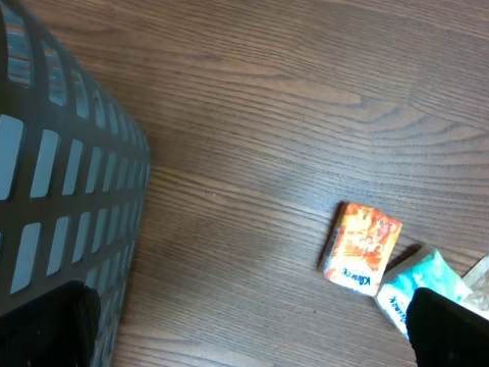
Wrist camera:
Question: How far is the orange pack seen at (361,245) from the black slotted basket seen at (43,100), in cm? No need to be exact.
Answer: approximately 27 centimetres

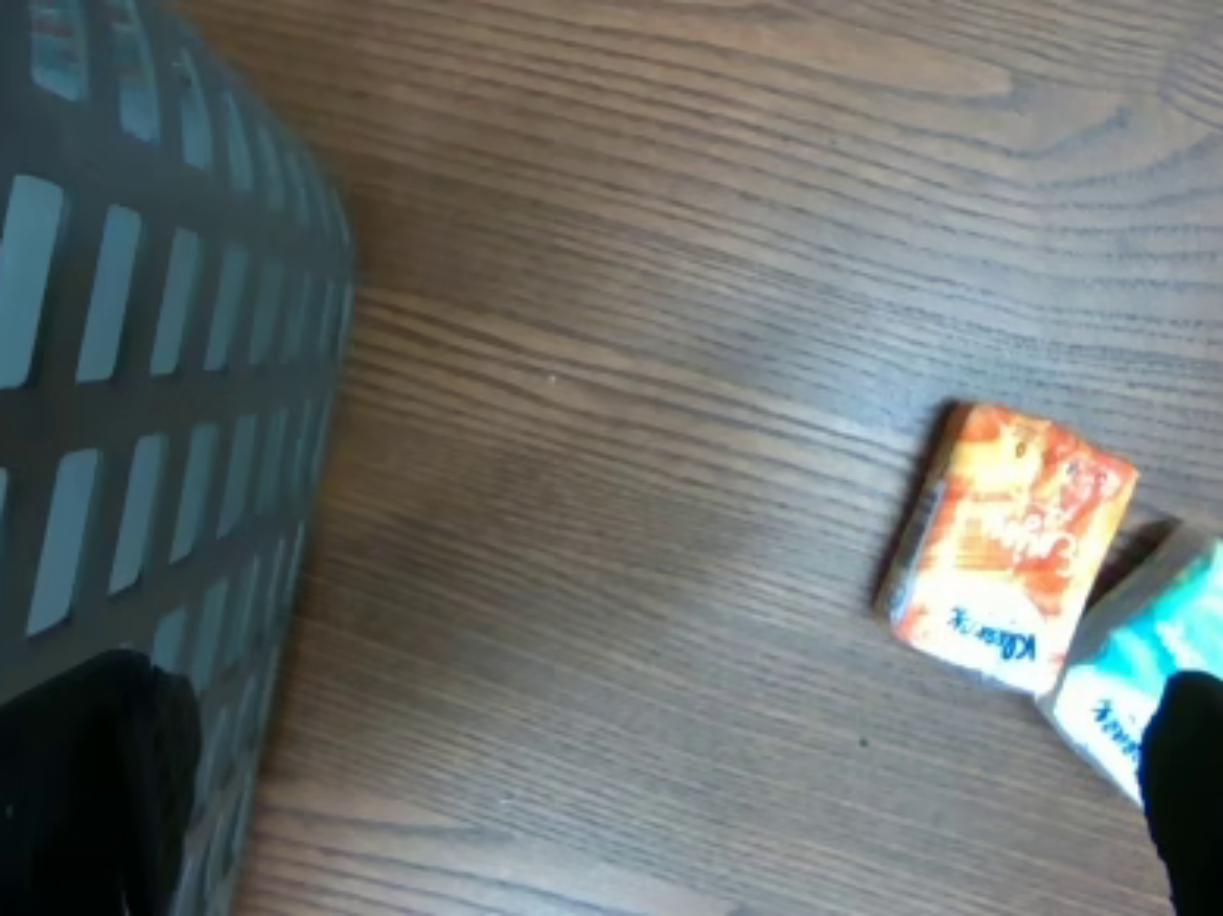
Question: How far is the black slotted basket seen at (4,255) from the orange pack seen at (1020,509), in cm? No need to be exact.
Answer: approximately 27 centimetres

